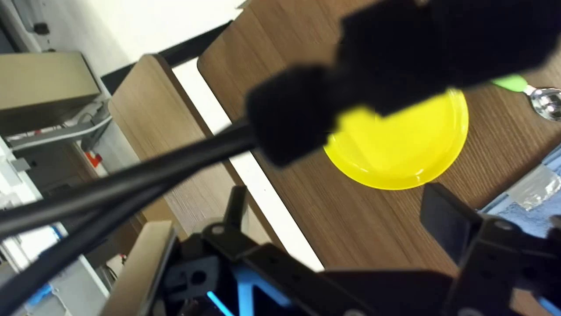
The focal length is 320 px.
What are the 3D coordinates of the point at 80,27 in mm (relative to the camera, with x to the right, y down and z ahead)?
(-1210, -797, 1947)

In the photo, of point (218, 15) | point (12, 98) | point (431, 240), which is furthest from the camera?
point (12, 98)

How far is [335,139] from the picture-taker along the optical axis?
0.483 m

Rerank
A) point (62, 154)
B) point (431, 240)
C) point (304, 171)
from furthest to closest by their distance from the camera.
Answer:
point (62, 154)
point (304, 171)
point (431, 240)

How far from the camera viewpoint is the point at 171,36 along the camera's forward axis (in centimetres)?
160.5

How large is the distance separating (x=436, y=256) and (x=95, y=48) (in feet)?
7.055

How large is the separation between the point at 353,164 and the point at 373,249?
0.484ft

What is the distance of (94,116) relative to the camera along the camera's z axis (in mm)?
2212

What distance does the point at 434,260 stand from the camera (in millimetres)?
476

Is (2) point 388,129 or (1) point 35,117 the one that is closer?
(2) point 388,129

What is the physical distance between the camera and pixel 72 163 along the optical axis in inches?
89.40

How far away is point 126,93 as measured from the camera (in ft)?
2.056

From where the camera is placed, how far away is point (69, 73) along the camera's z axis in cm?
203.0

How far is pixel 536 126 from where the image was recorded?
365 millimetres

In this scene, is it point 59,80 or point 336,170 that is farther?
point 59,80

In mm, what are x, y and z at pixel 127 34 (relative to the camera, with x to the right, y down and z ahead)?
(-842, -686, 1765)

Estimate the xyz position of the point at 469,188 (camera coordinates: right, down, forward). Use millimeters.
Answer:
(246, 38, 420)

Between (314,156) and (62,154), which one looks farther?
(62,154)

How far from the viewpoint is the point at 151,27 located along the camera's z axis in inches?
65.20

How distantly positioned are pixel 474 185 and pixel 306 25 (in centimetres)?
31.3

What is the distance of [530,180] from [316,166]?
0.902ft

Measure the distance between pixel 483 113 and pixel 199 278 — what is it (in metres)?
0.402

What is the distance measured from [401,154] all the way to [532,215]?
0.537 ft
